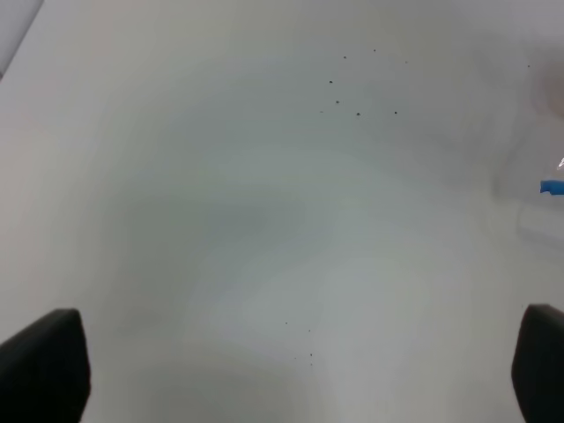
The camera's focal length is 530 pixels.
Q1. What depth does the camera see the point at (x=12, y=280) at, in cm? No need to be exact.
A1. The camera is 42 cm from the point at (x=12, y=280).

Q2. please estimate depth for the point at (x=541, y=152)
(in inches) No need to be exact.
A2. 18 in or so.

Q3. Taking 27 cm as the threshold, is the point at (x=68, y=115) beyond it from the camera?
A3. Yes

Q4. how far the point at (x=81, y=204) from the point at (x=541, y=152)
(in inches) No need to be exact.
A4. Just about 16 in.

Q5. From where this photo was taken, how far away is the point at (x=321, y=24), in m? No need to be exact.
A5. 0.54 m, roughly.

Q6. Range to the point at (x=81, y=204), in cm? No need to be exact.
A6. Around 46 cm.

